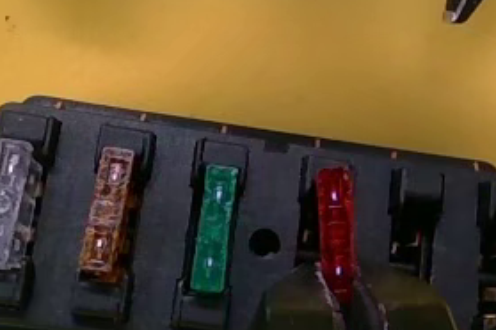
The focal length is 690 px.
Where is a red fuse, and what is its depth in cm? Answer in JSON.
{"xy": [333, 181], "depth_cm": 10.8}
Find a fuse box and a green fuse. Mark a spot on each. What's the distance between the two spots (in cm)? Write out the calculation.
Fuse box: at (116, 242), depth ≈ 10.2 cm
Green fuse: at (217, 203), depth ≈ 10.6 cm
Difference across the image ≈ 1.6 cm
Depth difference = 10.6 - 10.2 = 0.4 cm
Total distance = sqrt(difference across the image^2 + depth difference^2) = sqrt(1.6^2 + 0.4^2) = 1.6 cm
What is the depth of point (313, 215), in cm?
11.1
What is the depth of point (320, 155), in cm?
11.2
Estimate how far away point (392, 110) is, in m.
0.145
